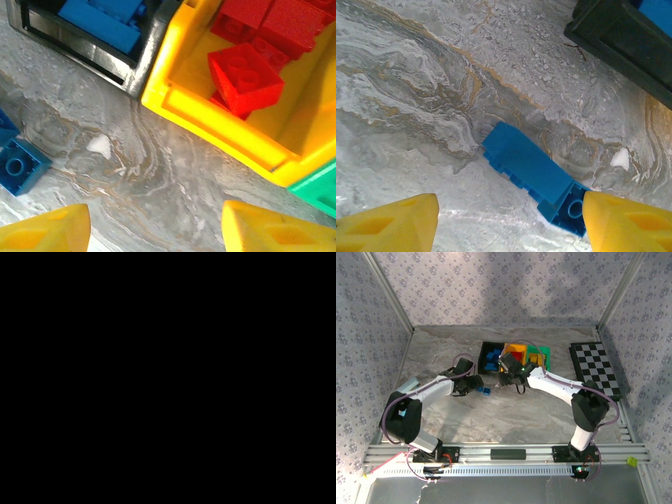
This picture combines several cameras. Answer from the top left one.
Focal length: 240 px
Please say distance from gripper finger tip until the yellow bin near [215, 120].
Around 90 millimeters
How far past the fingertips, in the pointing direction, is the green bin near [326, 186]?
Around 51 millimeters
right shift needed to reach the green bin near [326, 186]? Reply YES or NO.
YES
